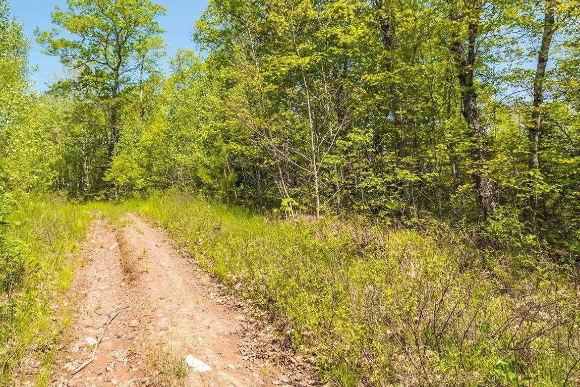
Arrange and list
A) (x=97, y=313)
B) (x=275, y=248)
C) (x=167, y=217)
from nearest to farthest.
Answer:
1. (x=97, y=313)
2. (x=275, y=248)
3. (x=167, y=217)

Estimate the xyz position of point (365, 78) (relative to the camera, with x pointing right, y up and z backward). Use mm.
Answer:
(2651, 4323, -10660)

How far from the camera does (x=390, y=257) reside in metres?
6.96

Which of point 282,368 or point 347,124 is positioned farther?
point 347,124

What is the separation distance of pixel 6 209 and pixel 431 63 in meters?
16.1

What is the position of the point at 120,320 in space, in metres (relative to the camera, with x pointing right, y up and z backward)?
(-3.30, -2.40, -5.36)

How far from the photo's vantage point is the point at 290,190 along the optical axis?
10.9 meters

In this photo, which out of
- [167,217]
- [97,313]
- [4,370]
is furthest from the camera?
[167,217]

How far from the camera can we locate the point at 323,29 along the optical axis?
34.8ft

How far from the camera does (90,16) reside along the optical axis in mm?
16354

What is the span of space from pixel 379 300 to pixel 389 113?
10484mm

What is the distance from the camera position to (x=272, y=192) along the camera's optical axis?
13.9 m

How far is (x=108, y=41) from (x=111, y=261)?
18.0 m

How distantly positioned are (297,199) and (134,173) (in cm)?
1220

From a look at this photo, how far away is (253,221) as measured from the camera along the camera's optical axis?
10419 millimetres

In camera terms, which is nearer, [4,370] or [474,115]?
[4,370]

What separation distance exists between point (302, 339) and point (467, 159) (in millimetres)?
8669

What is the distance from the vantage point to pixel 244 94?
10410 millimetres

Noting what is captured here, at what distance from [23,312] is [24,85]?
9.74m

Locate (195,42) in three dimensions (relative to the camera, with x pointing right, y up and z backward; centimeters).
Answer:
(-637, 1010, -1724)

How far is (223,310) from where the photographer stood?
19.7ft

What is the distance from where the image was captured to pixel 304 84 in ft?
33.0
